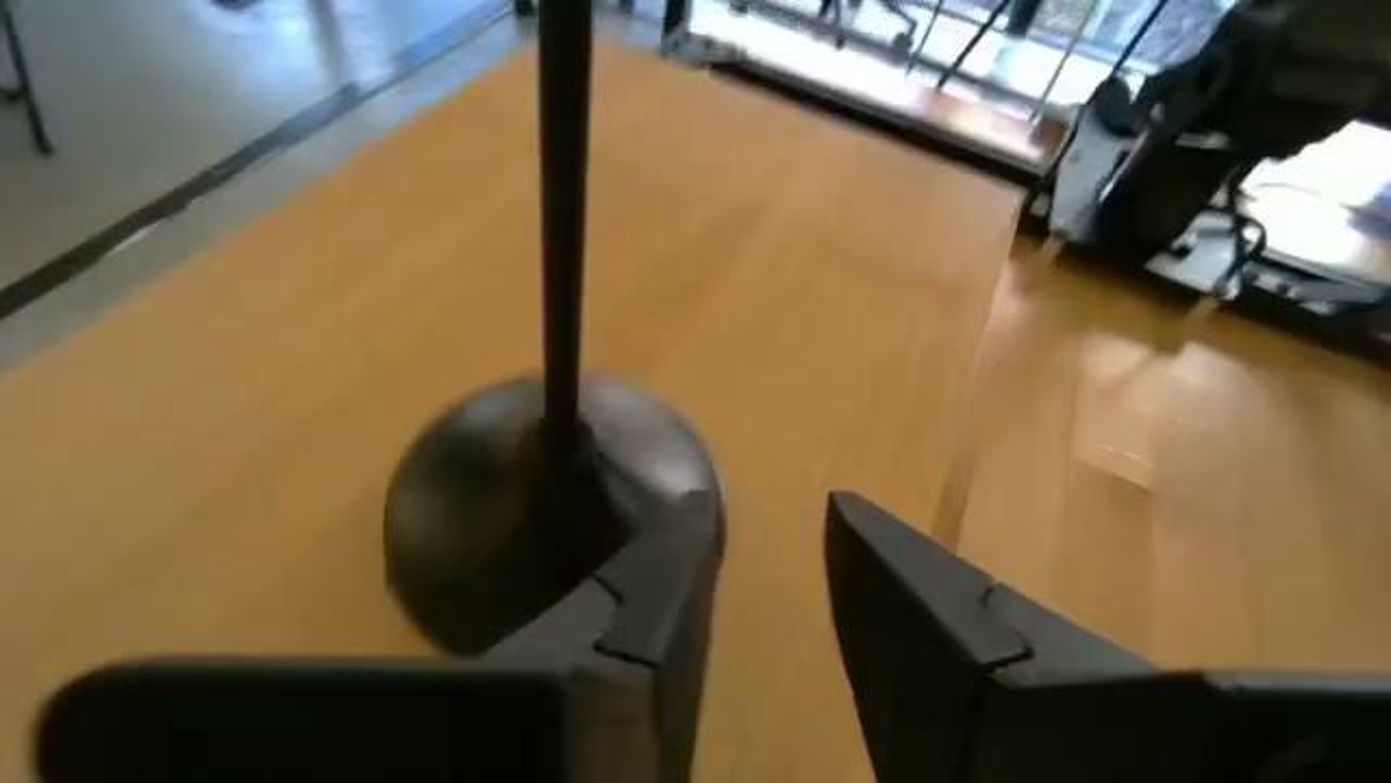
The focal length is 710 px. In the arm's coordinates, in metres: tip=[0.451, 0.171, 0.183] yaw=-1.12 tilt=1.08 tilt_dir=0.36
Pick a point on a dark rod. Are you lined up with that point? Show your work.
Dark rod: pixel (557, 240)
Spot straight below the gripper: (722, 628)
Offset right in the picture ~ -0.035 m
Offset up in the picture ~ 0.013 m
Picture right, in the arm's axes = (cos(yaw), sin(yaw)) = (cos(-1.12), sin(-1.12)) = (0.436, -0.900)
Picture up, in the arm's axes = (-sin(yaw), cos(yaw)) = (0.900, 0.436)
Move = offset right * picture right + offset up * picture up = -0.035 * (0.436, -0.900) + 0.013 * (0.900, 0.436) = (-0.004, 0.037) m
New position = tip + move = (0.451, 0.171) + (-0.004, 0.037) = (0.447, 0.208) m
Length of the move = sqrt((-0.004)**2 + 0.037**2) = 0.037 m
Lined up (within 0.02 m)? 0.037 >= 0.02, so no
